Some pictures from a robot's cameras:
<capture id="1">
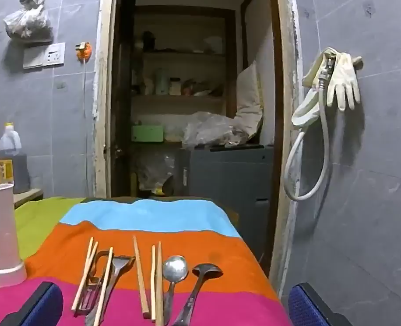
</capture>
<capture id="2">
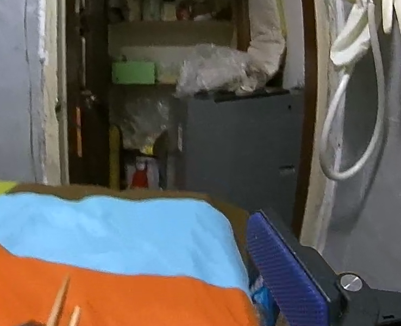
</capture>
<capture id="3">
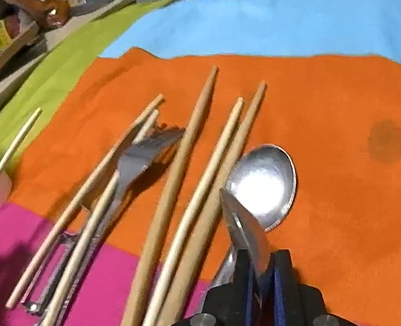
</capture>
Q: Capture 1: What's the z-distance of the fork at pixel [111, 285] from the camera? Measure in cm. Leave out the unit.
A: 28.5
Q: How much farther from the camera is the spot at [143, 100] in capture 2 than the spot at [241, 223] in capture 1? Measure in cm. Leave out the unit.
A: 58.8
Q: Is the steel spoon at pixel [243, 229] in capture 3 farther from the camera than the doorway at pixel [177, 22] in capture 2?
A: no
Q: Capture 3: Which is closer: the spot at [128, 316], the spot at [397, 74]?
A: spot at [128, 316]
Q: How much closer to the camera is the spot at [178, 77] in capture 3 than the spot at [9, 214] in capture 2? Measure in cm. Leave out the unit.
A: 13.9
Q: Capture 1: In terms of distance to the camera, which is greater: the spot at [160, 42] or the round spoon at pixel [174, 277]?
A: spot at [160, 42]
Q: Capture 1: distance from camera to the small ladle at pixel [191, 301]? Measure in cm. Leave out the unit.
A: 26.5
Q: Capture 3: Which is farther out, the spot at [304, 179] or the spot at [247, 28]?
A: spot at [247, 28]
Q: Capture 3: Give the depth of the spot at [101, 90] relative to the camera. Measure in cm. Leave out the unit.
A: 29.2
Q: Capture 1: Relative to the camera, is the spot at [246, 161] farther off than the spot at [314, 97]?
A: yes
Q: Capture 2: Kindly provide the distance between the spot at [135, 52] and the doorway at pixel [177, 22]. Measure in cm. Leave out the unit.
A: 32.8
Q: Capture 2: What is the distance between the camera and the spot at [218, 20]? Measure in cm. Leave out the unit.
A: 193.9
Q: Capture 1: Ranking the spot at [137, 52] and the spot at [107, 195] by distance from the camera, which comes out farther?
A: spot at [137, 52]
